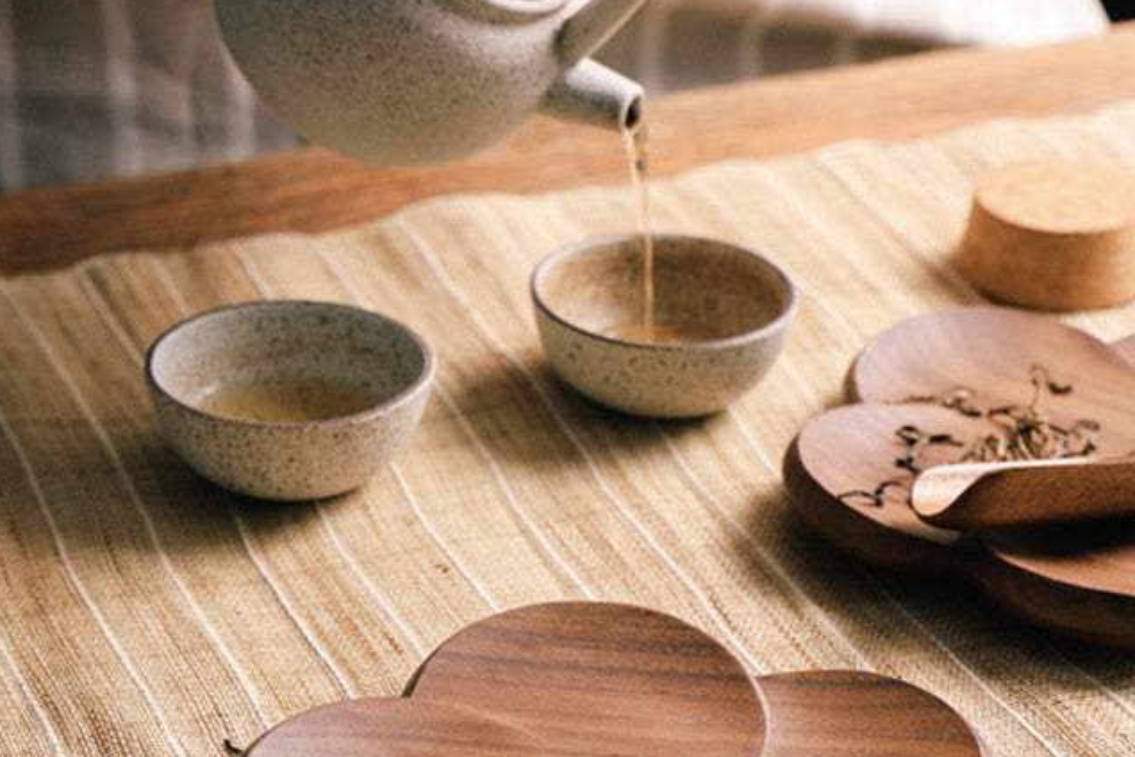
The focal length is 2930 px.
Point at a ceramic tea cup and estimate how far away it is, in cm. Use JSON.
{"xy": [288, 393], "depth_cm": 78.0}
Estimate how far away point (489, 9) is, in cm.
74.4
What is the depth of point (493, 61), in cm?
75.6
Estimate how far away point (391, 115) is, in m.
0.764
